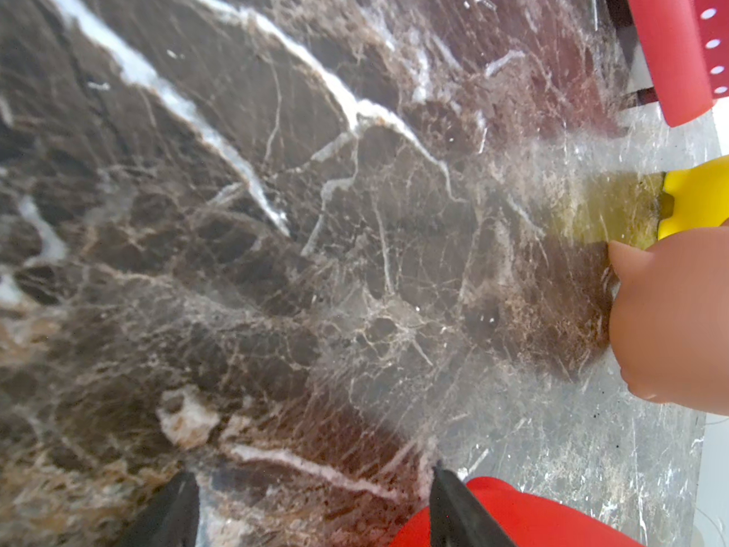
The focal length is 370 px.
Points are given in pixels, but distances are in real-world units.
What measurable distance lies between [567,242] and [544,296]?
4.4cm

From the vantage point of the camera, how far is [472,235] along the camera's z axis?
182 millimetres

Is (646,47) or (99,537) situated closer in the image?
(99,537)

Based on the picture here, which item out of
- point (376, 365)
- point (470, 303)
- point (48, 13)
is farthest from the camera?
point (470, 303)

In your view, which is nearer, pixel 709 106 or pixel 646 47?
pixel 646 47

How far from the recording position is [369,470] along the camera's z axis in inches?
5.48

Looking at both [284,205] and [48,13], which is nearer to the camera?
[48,13]

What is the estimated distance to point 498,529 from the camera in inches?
3.00

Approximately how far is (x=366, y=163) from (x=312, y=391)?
7.5 centimetres

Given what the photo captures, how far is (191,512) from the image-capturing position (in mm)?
87

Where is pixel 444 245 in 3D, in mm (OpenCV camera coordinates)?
(33, -11, 166)

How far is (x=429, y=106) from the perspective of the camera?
0.512 feet

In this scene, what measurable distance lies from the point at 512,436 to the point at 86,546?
0.202 metres

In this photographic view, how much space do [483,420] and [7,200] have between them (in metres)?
0.200

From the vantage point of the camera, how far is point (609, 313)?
1.049 feet

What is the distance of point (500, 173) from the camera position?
19.7cm

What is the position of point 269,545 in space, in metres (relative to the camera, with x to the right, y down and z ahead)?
(-0.029, 0.077, 0.110)

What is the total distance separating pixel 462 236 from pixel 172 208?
127mm

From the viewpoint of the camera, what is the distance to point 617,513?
0.362m

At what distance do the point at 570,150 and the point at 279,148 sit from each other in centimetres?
21.2

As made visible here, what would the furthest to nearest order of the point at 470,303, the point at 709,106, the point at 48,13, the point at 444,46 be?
the point at 709,106, the point at 470,303, the point at 444,46, the point at 48,13

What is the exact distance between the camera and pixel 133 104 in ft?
0.263

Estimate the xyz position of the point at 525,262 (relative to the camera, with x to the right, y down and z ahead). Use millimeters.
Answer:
(85, -5, 219)
